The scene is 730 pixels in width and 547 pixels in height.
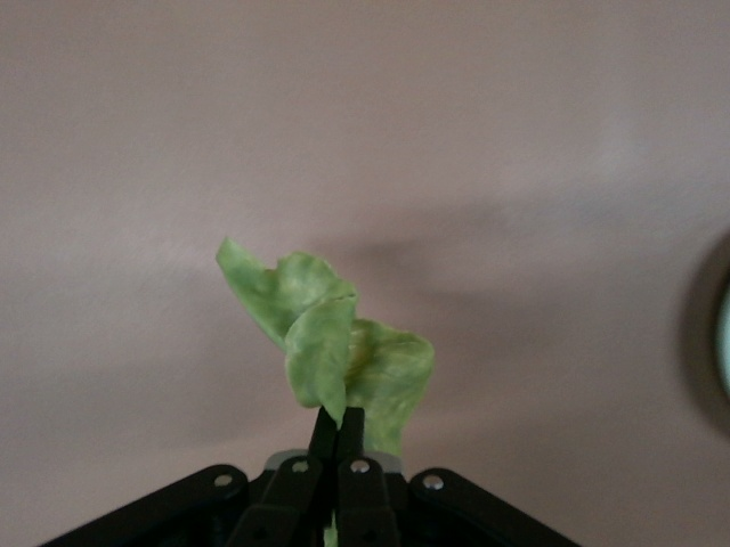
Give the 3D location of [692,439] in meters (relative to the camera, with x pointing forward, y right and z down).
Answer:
(0.344, 0.255, 0.126)

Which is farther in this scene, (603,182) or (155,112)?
(603,182)

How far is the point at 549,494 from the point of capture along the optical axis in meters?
0.341

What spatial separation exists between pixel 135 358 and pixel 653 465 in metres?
0.403

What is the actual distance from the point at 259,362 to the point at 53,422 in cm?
15.5

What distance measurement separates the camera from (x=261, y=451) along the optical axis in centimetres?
32.5

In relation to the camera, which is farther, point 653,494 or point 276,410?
point 653,494

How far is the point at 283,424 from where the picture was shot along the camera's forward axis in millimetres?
325

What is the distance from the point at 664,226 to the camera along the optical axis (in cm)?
33.2

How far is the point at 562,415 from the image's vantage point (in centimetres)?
33.7

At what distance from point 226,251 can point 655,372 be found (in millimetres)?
336

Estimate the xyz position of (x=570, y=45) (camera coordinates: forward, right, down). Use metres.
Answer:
(0.320, 0.148, -0.171)

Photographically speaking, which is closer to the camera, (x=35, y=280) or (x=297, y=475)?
(x=297, y=475)

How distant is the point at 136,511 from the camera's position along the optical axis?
0.097 meters

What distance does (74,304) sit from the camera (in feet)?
1.025

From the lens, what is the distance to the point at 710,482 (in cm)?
34.7

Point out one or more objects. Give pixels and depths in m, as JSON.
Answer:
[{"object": "wrinkly leaf", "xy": [331, 335], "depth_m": 0.149}]

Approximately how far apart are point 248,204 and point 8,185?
165 mm
